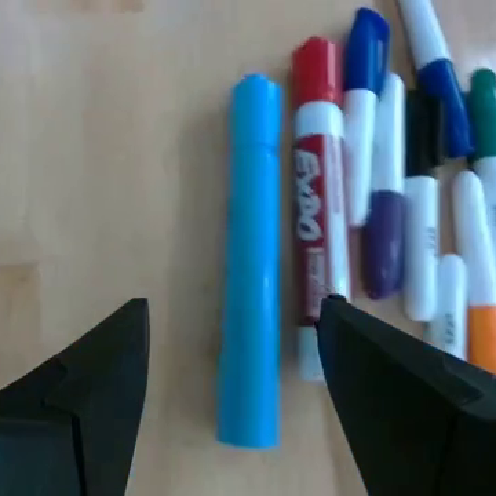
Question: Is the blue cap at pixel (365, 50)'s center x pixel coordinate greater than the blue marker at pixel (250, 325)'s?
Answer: Yes

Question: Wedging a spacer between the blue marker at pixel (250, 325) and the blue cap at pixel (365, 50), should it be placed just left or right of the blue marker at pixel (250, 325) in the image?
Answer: Right

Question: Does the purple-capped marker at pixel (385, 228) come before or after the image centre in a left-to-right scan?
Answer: After

